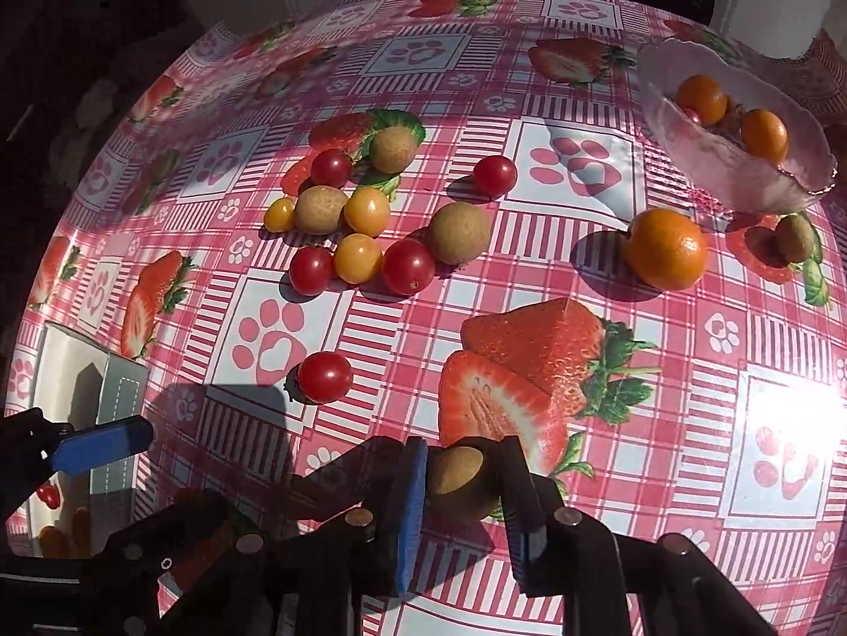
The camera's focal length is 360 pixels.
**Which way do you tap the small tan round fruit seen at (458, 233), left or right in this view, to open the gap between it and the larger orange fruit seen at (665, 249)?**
left

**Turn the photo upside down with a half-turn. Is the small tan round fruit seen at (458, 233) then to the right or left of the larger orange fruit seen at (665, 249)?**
right

